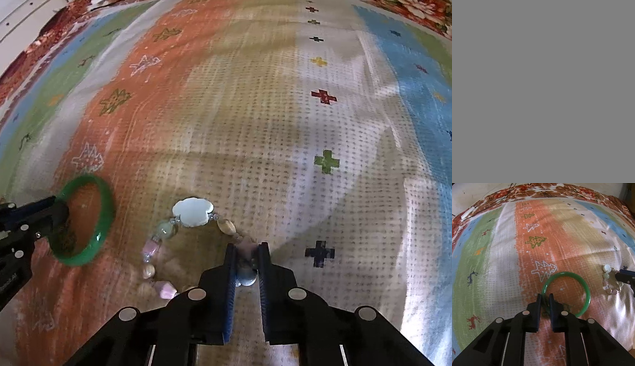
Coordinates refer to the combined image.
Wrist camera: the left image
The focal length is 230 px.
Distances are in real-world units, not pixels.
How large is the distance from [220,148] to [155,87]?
0.345 feet

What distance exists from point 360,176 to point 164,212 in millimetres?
121

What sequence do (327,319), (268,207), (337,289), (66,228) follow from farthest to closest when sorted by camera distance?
1. (66,228)
2. (268,207)
3. (337,289)
4. (327,319)

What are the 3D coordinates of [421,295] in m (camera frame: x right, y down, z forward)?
(0.111, 0.063, 0.080)

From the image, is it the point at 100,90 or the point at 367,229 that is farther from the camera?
the point at 100,90

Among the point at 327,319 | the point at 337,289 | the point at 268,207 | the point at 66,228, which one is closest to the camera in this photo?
the point at 327,319

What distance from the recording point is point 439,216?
96 millimetres

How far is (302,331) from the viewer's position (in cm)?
5.6

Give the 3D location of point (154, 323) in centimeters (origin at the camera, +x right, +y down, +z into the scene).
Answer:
(-2.6, 4.8, 6.4)

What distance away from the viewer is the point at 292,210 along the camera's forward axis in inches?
4.68

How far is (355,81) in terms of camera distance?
16.2 cm

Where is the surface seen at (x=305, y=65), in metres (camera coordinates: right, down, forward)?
(0.069, -0.108, 0.175)

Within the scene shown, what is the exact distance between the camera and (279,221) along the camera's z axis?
0.385 feet

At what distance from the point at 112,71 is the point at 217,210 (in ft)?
0.76

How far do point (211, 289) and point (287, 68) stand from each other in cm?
18.1

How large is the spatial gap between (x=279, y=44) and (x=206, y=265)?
0.707 ft

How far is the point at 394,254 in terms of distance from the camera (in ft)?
0.31

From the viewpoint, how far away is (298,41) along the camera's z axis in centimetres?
20.0

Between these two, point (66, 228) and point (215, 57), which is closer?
point (66, 228)

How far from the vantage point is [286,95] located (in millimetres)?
159

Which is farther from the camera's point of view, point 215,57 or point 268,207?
point 215,57

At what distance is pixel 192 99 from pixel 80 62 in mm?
269

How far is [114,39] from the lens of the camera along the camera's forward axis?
0.918 ft
